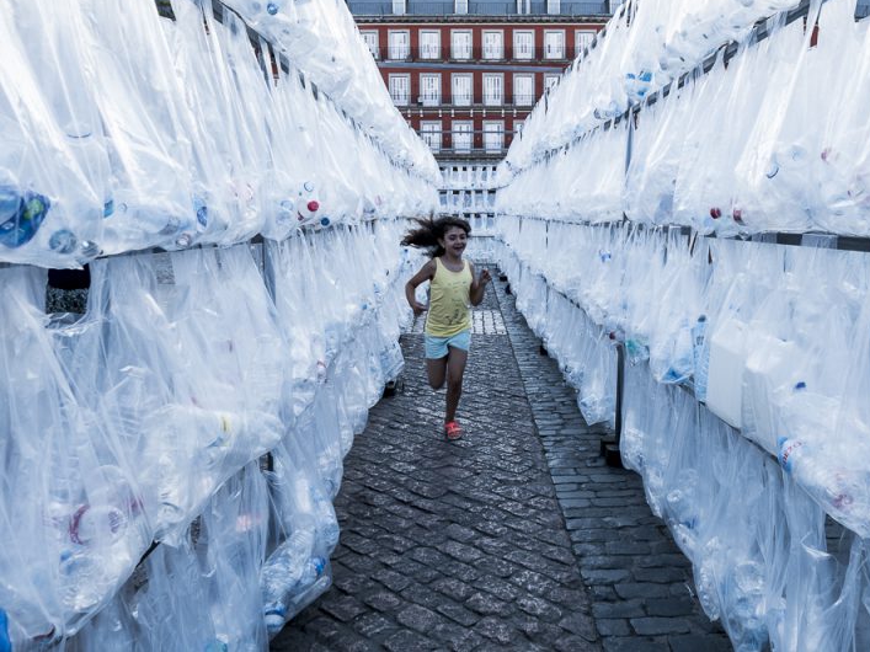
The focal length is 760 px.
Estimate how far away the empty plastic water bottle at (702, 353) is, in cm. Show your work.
Opposite edges: (702, 314), (701, 402)
Real span ≈ 35.4 cm
Span in pixels = √((702 − 701)² + (402 − 314)²) = 88 px
Distance = focal length × real span ÷ span in pixels = 760 × 35.4 ÷ 88 = 305.7 cm
